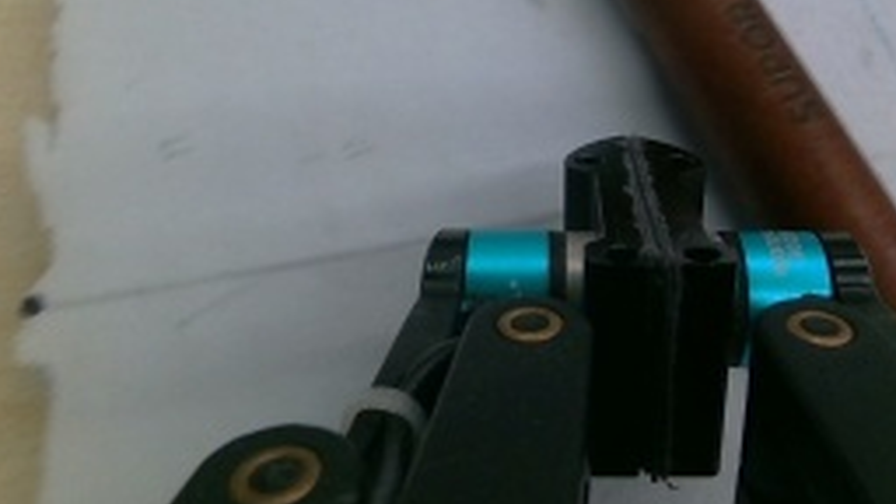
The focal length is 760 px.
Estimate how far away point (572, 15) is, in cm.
13.4
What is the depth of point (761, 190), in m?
0.10
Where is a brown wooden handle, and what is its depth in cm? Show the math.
Pixel: (792, 162)
Endpoints: (747, 202), (846, 136)
Span in the image = sqrt((846 - 747)**2 + (202 - 136)**2) = 119 px
Physical span ~ 1.5 cm
Distance from the camera = focal length * physical span / span in the image = 760 * 1.5 / 119 = 9.6 cm
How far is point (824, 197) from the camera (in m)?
0.09
